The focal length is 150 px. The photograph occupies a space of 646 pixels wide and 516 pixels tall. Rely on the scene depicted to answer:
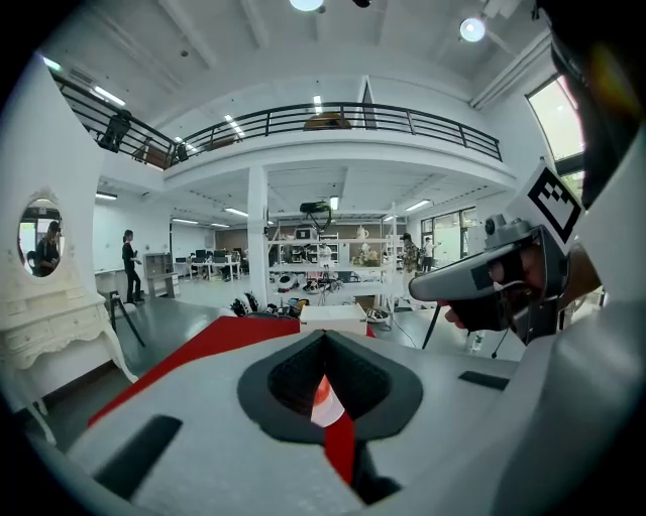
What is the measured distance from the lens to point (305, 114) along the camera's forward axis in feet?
7.101

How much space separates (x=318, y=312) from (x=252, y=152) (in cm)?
268.4

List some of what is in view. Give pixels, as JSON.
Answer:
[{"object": "plate", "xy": [325, 406]}]

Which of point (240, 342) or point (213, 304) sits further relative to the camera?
point (213, 304)

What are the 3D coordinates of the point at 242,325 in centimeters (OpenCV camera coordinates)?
(-35.6, 31.0, 59.6)

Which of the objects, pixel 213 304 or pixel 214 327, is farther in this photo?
pixel 213 304

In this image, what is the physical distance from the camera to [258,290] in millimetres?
2252

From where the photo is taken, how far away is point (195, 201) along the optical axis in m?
3.668

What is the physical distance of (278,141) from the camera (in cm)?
196.4

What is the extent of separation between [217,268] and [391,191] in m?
7.361

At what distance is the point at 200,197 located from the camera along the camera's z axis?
345.7 centimetres

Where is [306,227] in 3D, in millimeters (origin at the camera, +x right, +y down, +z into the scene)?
(-267, -456, 2411)

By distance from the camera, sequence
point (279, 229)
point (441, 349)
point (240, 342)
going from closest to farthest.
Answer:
point (240, 342)
point (441, 349)
point (279, 229)

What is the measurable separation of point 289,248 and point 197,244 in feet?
14.445

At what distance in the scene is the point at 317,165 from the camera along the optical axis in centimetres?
223.1

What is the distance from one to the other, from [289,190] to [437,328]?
14.357ft

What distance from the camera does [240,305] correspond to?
6.010ft

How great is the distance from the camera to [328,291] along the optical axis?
2327mm
